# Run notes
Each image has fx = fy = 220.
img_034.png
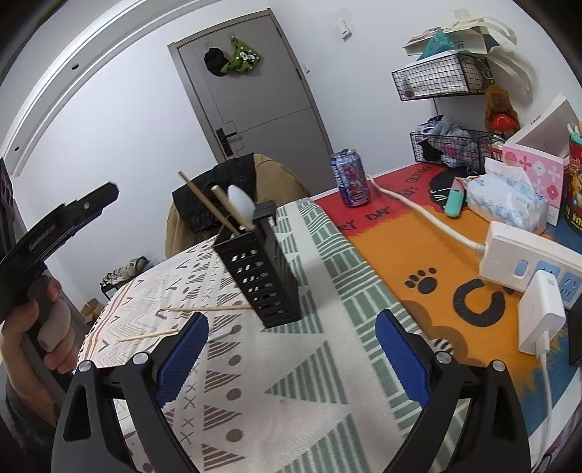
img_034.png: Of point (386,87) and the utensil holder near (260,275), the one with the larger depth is point (386,87).
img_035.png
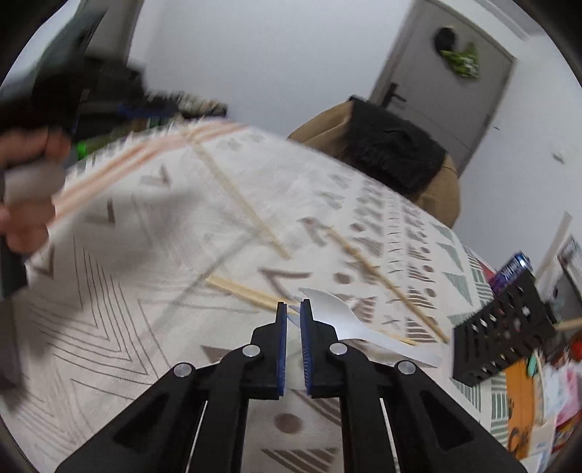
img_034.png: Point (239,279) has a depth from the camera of 21.8 centimetres.
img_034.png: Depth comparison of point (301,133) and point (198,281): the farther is point (301,133).
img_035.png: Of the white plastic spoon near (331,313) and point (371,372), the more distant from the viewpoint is the white plastic spoon near (331,313).
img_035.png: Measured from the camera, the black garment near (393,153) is 47.6 centimetres away.
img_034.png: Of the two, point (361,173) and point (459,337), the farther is point (361,173).
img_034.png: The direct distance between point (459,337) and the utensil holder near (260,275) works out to 21.0 centimetres.
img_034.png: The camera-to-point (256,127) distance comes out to 152.2 centimetres.
